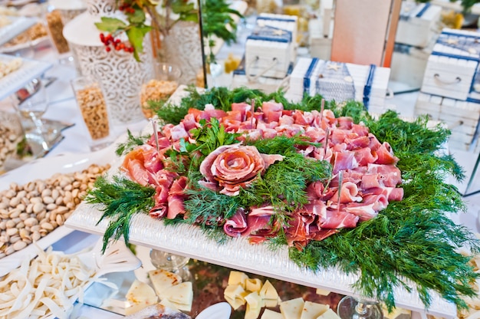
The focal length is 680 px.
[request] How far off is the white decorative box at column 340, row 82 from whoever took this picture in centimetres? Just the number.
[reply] 110.0
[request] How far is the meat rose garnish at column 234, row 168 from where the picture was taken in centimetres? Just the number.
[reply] 84.4
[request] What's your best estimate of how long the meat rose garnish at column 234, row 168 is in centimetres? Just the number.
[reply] 10.8
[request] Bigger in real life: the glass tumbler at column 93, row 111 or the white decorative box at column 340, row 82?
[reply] white decorative box
